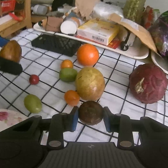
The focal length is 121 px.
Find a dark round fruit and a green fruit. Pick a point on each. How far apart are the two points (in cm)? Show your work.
Dark round fruit: at (90, 114), depth ≈ 12.9 cm
Green fruit: at (32, 103), depth ≈ 17.8 cm
Offset in the image plane ≈ 9.4 cm
Depth offset = 17.8 - 12.9 = 4.9 cm
Distance = √(offset in the image plane² + depth offset²) = √(9.4² + 4.9²) = 10.6 cm
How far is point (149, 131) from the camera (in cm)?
6.4
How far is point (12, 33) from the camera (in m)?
0.668
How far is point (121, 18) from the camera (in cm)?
34.1
